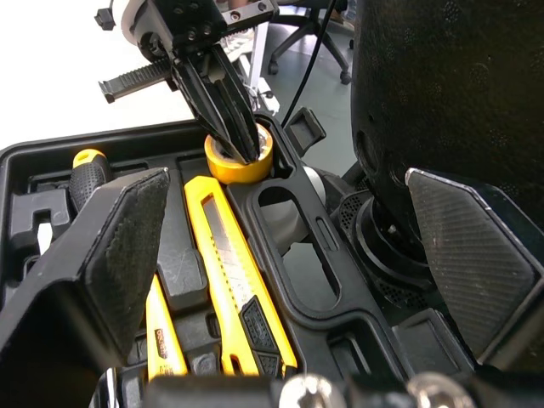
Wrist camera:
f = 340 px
pixel of the yellow tape roll = 223,164
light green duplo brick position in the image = Not in the image
